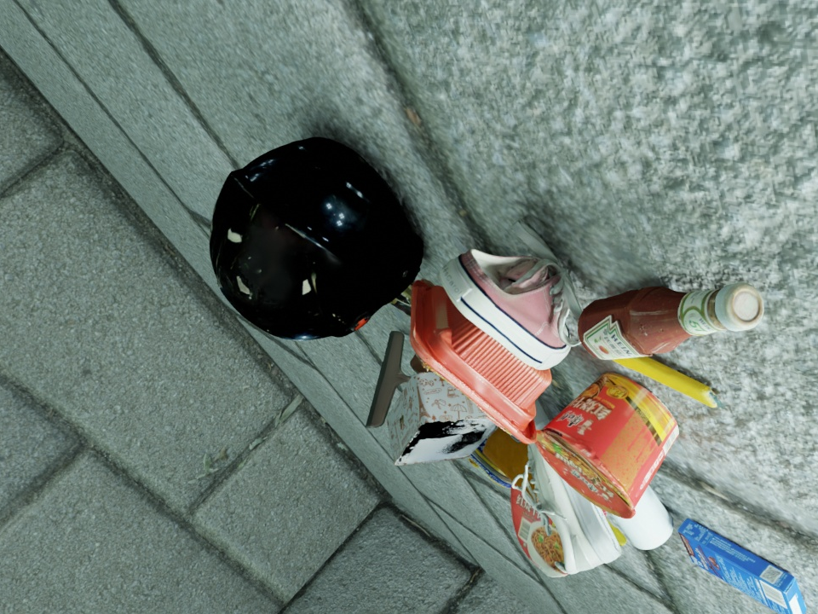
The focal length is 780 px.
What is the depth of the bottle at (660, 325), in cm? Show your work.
Edge pixels: (578, 337), (763, 300)
True size ≈ 15.5 cm
Apparent size = √((763 - 578)² + (337 - 300)²) = 189 px
Distance from the camera = focal length · true size / apparent size = 780 · 15.5 / 189 = 64.0 cm
